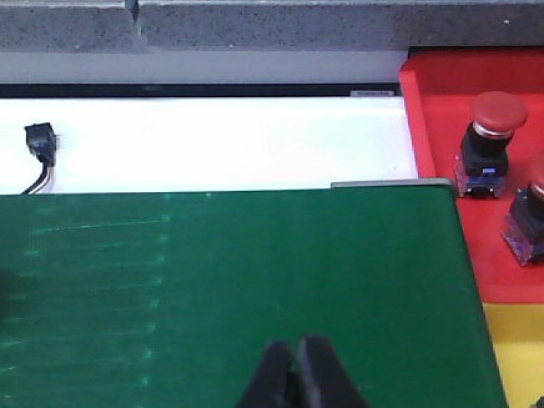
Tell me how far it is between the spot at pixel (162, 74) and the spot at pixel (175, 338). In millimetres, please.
290 mm
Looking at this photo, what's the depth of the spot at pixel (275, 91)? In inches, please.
21.8 in
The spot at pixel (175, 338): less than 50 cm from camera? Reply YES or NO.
YES
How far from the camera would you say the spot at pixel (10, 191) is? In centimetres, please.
48.5 cm
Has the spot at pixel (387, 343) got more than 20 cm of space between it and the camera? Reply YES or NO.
YES
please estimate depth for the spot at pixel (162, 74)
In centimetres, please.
53.9 cm
